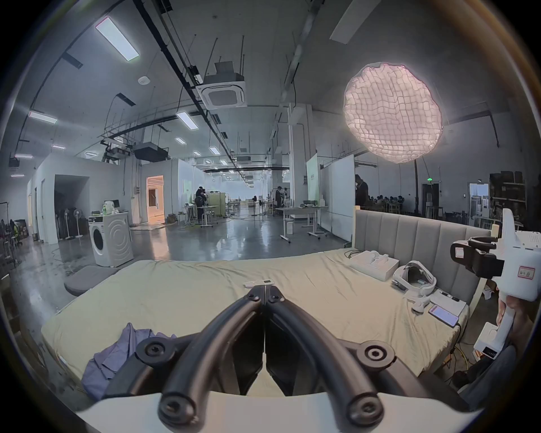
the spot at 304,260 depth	1.2 m
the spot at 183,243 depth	3.5 m
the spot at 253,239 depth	3.8 m
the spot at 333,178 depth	3.7 m
